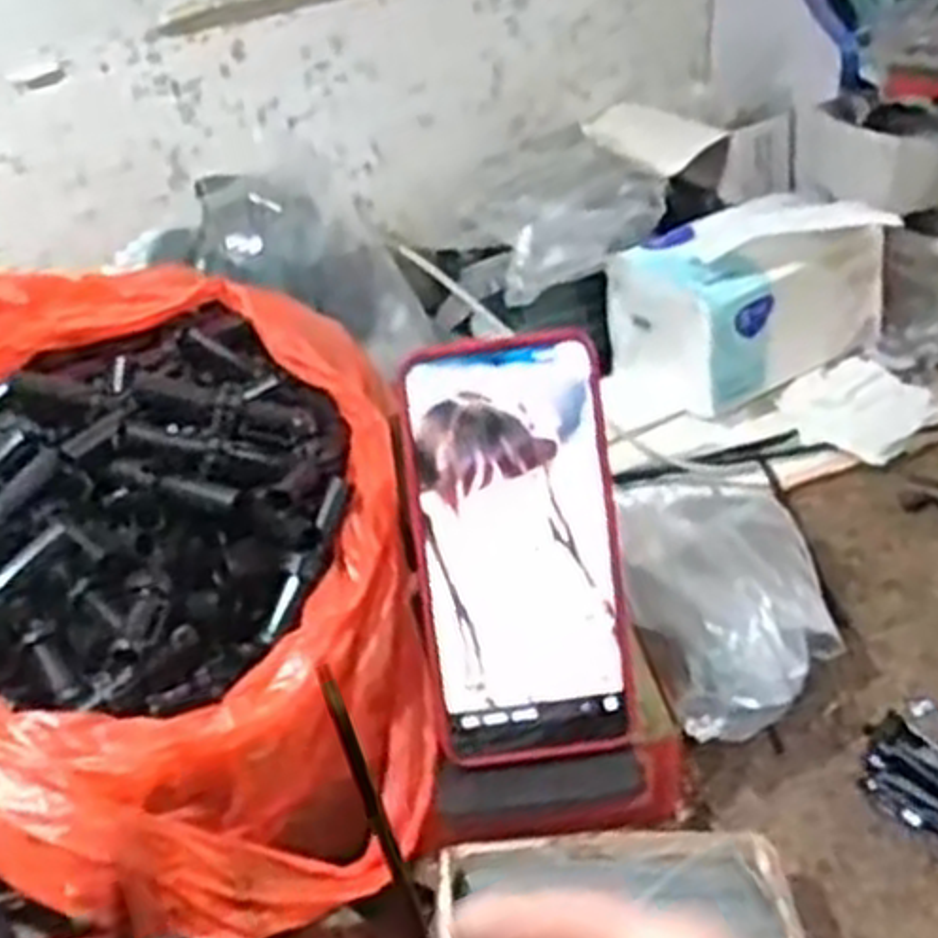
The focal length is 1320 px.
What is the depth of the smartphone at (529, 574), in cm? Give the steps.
Opposite edges: (490, 337), (537, 759)
Actual size across the view ≈ 16.4 cm
Size in the image = √((537 − 490)² + (759 − 337)²) = 425 px
Distance from the camera = focal length × actual size / size in the image = 1320 × 16.4 / 425 = 50.9 cm
